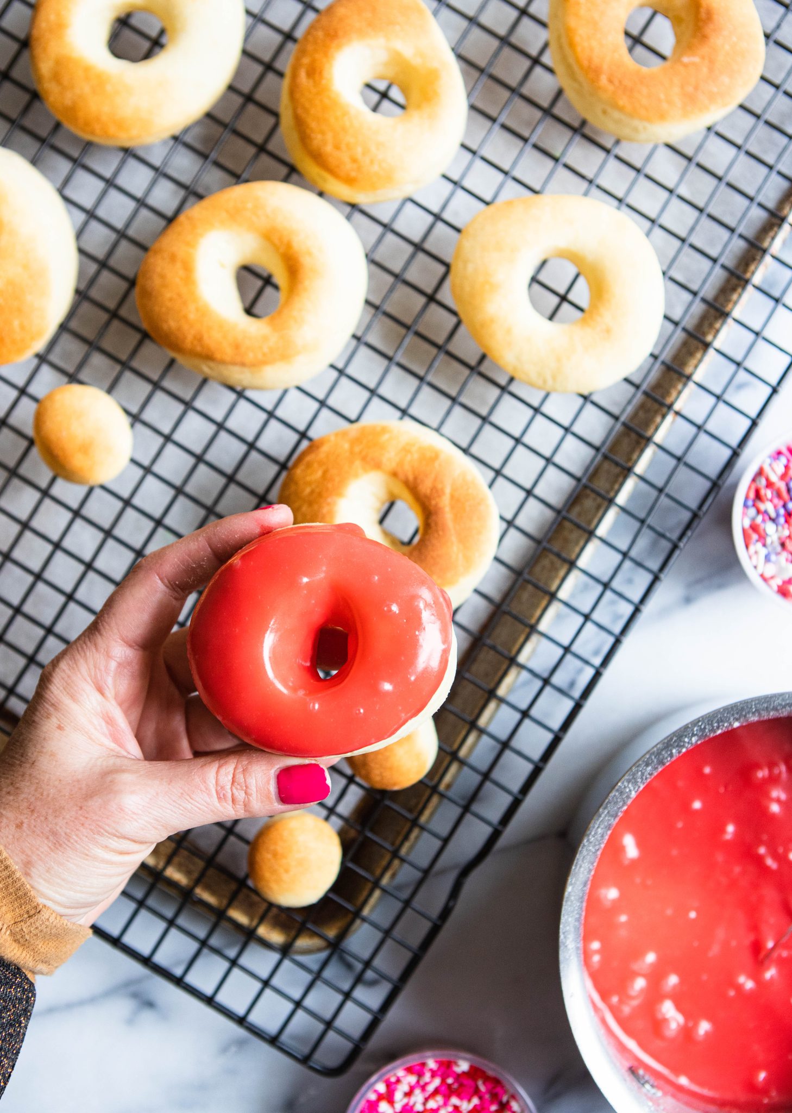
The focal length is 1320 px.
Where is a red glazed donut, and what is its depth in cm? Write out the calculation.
Pixel: (287, 637)
Edges: (189, 639), (454, 645)
Size in pixels = sqrt((454 - 189)^2 + (645 - 639)^2) = 265 px
Actual size: about 6.9 cm
Distance from the camera = focal length * actual size / size in pixels = 1320 * 6.9 / 265 = 34.4 cm
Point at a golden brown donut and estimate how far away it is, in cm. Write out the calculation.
Pixel: (216, 304)
Edges: (138, 308), (365, 264)
Size in pixels = sqrt((365 - 138)^2 + (308 - 264)^2) = 231 px
Actual size: about 8.5 cm
Distance from the camera = focal length * actual size / size in pixels = 1320 * 8.5 / 231 = 48.6 cm
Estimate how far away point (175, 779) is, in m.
0.39
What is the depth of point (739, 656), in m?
0.52
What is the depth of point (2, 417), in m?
0.52
